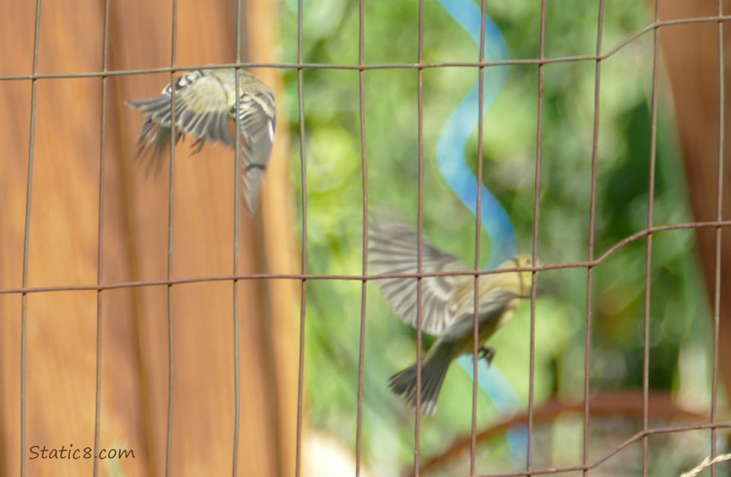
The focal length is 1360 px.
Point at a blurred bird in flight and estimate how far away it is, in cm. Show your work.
Location: (442, 303)
Edges: (399, 222), (488, 364)
Size in pixels = √((488 - 399)² + (364 - 222)²) = 168 px
Physical size ≈ 8.8 cm
Distance = focal length · physical size / size in pixels = 1360 · 8.8 / 168 = 71.2 cm
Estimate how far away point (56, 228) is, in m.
0.67
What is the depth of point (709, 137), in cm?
65.4
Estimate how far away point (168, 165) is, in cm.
71.0
